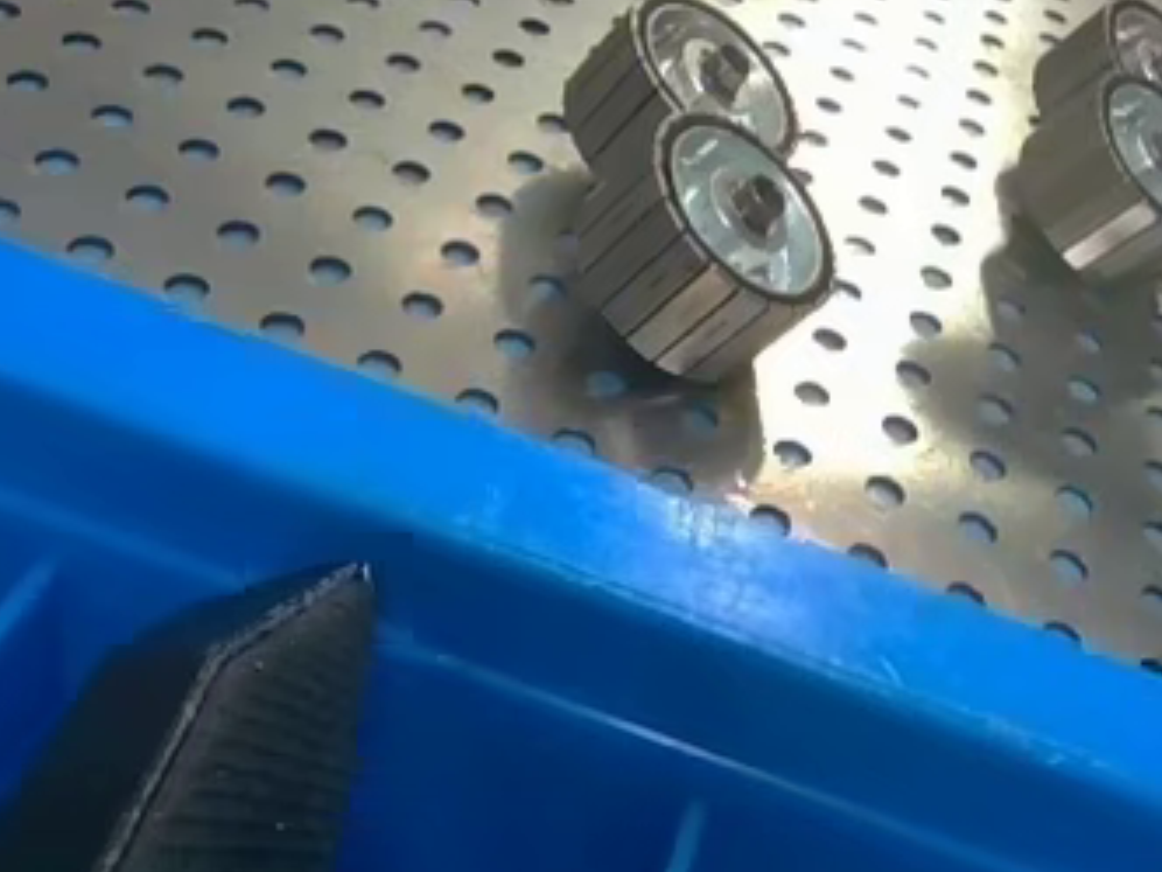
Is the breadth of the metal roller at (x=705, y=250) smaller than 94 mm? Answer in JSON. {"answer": true}
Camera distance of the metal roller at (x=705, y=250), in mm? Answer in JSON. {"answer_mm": 201}
